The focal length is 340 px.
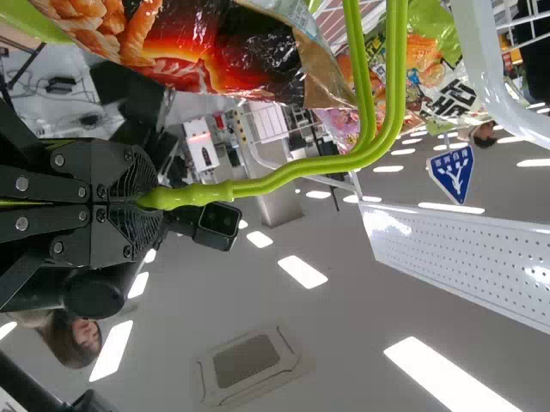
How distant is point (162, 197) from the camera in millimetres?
185

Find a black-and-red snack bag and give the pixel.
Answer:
[198,52]

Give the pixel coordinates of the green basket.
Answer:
[38,21]

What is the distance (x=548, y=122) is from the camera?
21.0 cm

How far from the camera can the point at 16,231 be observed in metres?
0.109

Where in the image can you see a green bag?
(436, 31)
